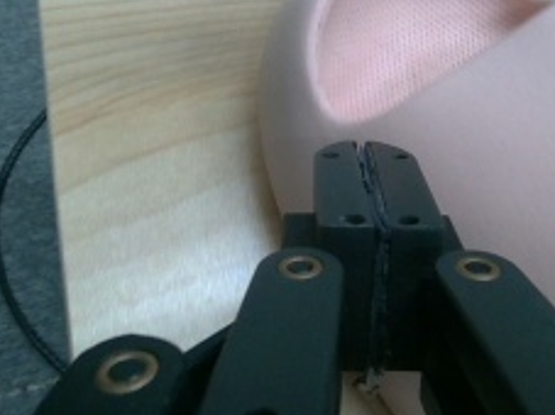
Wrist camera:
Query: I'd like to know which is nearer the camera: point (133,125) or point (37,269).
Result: point (133,125)
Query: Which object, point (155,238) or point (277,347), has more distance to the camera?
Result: point (155,238)
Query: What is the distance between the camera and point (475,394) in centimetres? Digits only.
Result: 6.5
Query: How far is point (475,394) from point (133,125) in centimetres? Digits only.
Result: 11.9
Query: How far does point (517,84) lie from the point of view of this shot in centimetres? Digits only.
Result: 14.6
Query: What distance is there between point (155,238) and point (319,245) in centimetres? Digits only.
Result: 6.8
